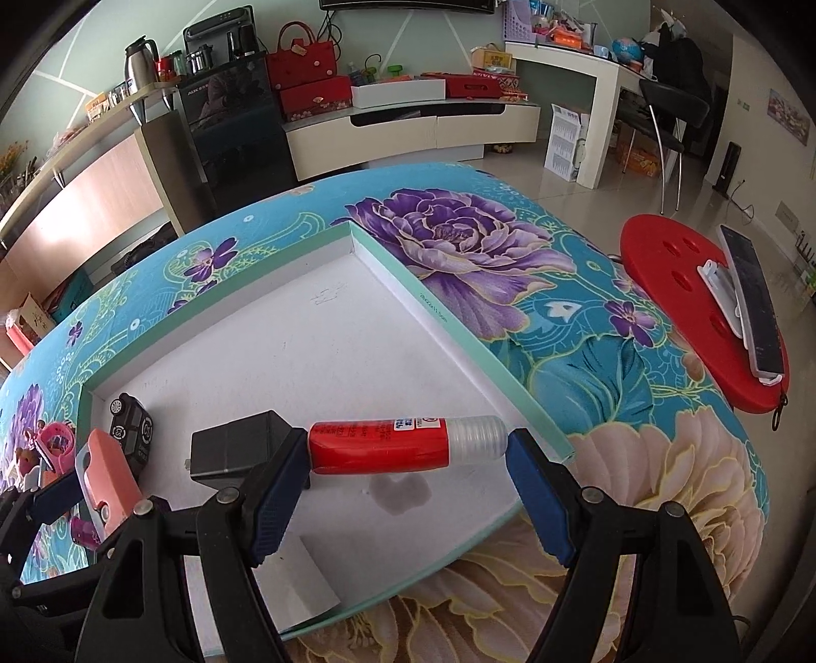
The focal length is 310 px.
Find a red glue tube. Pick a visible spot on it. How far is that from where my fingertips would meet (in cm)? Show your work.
Where the fingertips would meet: at (409, 436), depth ≈ 12.9 cm
Red glue tube: at (388, 444), depth ≈ 10.9 cm
Ahead = object depth - fingertip depth = 10.9 - 12.9 = -2.0 cm
Right of the fingertips ≈ -0.8 cm
Down from the fingertips ≈ -0.3 cm
Straight-line distance = √(ahead² + right² + down²) = √((-2.0)² + (-0.8)² + (-0.3)²) = 2.2 cm
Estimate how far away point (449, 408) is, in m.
0.17
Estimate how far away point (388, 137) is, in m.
1.10
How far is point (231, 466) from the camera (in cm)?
11.6
